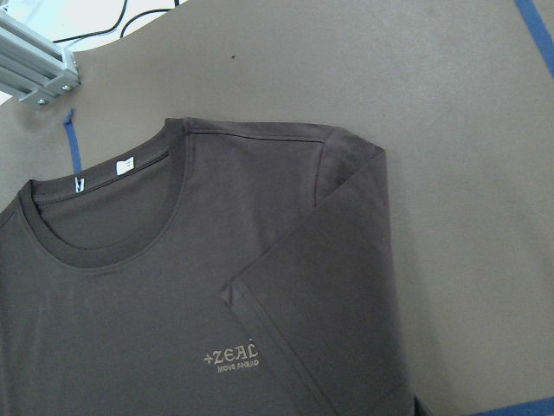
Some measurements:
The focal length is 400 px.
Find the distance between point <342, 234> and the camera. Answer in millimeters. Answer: Roughly 297 millimeters from the viewpoint.
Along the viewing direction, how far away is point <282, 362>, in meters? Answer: 0.299 meters from the camera.
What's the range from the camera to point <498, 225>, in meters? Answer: The depth is 0.267 meters.
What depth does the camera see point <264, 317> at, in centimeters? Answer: The depth is 30.8 centimeters.
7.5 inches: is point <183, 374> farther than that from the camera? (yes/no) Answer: yes
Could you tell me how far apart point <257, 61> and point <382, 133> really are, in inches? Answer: Best guess: 5.1 inches.
